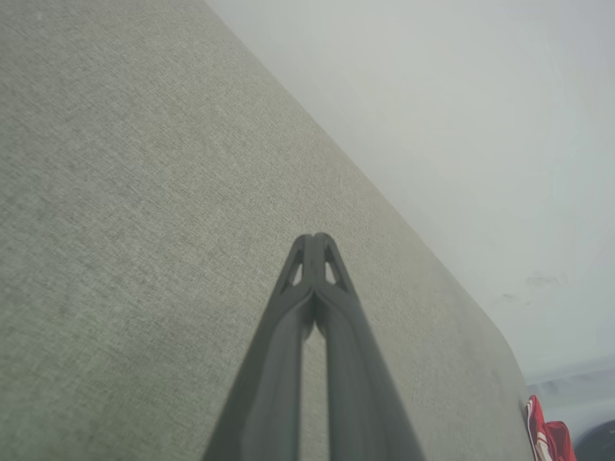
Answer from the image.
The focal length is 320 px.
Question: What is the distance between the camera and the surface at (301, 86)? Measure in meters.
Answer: The camera is 0.600 meters from the surface at (301, 86).

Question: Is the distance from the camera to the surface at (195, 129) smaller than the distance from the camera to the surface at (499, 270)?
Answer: Yes.

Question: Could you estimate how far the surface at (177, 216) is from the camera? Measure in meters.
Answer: Its depth is about 0.194 meters.

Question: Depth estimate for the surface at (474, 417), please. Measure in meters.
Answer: Depth: 0.339 meters.

